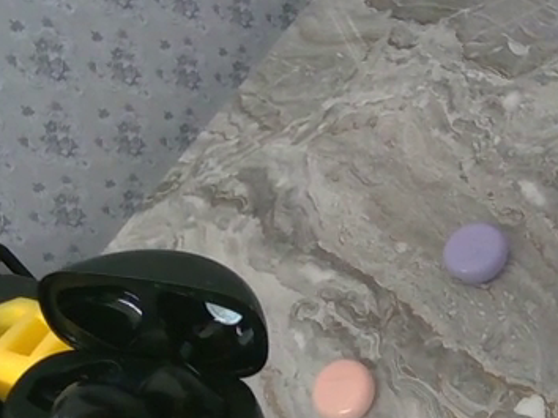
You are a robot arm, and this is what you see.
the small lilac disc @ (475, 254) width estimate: 0.049 metres
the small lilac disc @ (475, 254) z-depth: 0.463 metres
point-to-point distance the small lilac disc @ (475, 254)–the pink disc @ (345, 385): 0.137 metres
